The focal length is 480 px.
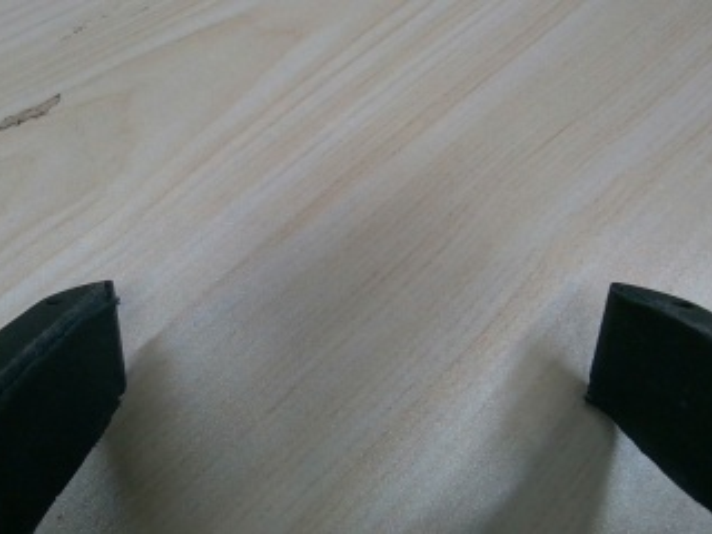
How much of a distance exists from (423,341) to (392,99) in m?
0.072

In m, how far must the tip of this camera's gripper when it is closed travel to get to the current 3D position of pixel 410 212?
0.027

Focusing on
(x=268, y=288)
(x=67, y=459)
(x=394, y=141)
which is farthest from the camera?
(x=394, y=141)

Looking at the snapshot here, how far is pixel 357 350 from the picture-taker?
0.107 metres

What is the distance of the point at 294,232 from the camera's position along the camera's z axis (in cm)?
11.8

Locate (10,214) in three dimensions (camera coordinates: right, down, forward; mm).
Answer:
(-87, -13, 114)

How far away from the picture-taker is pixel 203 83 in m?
0.137

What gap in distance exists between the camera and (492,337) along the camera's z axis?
11.1 centimetres

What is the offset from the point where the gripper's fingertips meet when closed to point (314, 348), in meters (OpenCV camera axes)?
(-0.009, 0.010, -0.008)

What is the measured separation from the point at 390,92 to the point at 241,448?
4.07 inches

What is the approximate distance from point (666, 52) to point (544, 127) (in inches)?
2.09

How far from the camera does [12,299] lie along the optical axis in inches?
4.14

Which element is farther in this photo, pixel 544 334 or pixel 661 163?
pixel 661 163

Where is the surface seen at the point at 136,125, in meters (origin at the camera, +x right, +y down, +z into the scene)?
(-0.061, -0.039, 0.129)

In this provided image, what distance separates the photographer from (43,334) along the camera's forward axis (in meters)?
0.064

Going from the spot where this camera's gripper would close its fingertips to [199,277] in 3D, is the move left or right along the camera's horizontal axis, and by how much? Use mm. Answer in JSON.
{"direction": "left", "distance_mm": 37}

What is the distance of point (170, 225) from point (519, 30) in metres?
0.123

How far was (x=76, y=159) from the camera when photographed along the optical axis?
0.403ft

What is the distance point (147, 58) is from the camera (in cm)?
14.0

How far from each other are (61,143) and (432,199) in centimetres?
10.1

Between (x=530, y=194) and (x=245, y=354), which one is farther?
(x=530, y=194)

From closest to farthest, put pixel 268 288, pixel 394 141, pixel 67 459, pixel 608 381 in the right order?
pixel 67 459 → pixel 608 381 → pixel 268 288 → pixel 394 141

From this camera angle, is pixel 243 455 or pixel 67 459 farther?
pixel 243 455

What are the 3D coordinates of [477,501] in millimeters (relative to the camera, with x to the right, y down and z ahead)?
(23, 46, 96)

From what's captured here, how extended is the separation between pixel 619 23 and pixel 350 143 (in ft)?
0.327

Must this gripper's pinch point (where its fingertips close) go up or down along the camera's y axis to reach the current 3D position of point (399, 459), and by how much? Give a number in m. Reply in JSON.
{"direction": "down", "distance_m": 0.031}

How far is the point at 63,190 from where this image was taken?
0.118 metres
